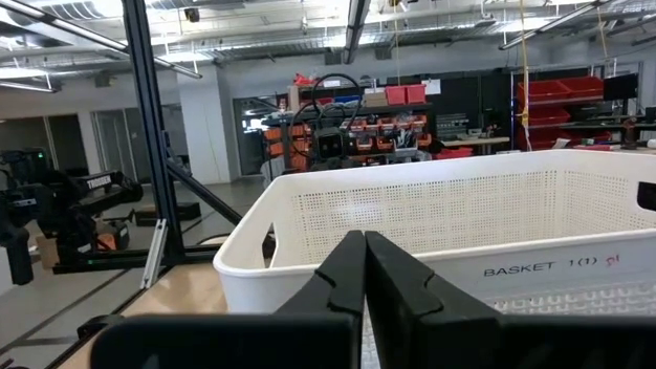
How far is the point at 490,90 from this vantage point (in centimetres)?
358.2

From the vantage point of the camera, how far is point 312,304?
6.1 cm

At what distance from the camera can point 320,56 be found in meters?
4.58

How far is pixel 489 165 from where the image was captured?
403 mm

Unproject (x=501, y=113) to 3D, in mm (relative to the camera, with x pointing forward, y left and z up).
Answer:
(3556, -1823, 743)

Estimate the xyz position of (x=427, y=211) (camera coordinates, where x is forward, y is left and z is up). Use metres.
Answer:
(0.408, -0.119, -0.032)

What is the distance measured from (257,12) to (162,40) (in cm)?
117.3

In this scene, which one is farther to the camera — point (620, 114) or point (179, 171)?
point (620, 114)

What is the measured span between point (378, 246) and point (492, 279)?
0.220 feet

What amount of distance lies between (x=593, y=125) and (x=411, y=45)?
2.11 meters

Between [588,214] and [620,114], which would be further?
[620,114]

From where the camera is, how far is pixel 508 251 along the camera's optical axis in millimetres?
128

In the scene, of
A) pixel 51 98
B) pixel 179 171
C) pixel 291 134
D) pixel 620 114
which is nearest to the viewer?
pixel 179 171

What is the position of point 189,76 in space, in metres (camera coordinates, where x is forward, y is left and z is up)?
(4.694, 1.915, 1.494)

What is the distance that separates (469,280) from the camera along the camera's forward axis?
0.425 feet

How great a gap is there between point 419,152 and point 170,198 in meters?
1.74

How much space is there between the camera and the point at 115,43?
363.8 cm

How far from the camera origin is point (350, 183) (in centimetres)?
40.3

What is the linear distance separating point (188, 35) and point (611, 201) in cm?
440.6

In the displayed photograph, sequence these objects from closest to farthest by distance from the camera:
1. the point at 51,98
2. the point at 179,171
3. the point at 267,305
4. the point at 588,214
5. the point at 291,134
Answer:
1. the point at 267,305
2. the point at 588,214
3. the point at 179,171
4. the point at 291,134
5. the point at 51,98

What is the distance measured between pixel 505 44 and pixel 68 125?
5.75 meters

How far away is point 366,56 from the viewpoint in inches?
171.22

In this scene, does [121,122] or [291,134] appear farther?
[121,122]
